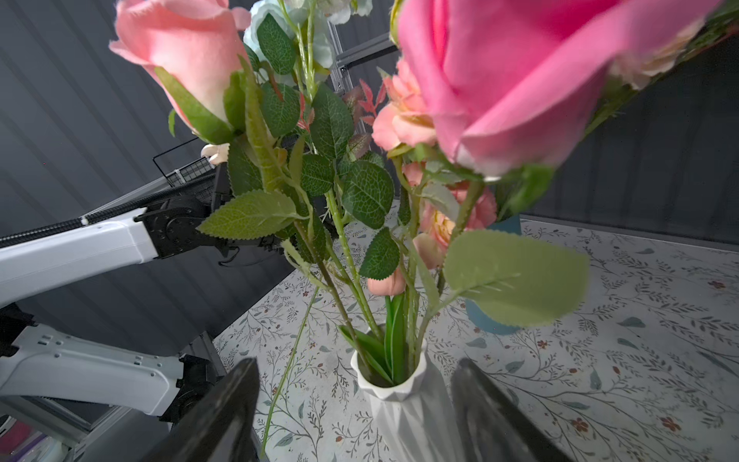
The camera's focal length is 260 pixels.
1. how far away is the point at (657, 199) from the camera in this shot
Somewhere near 49.4 cm.
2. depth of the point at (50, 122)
49.6 cm or so.
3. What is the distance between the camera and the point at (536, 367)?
39.4 cm, roughly.
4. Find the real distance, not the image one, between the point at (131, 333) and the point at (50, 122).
About 45.2 cm, straight-line.
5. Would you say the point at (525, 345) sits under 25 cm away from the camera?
Nope
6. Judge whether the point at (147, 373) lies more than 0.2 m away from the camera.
Yep
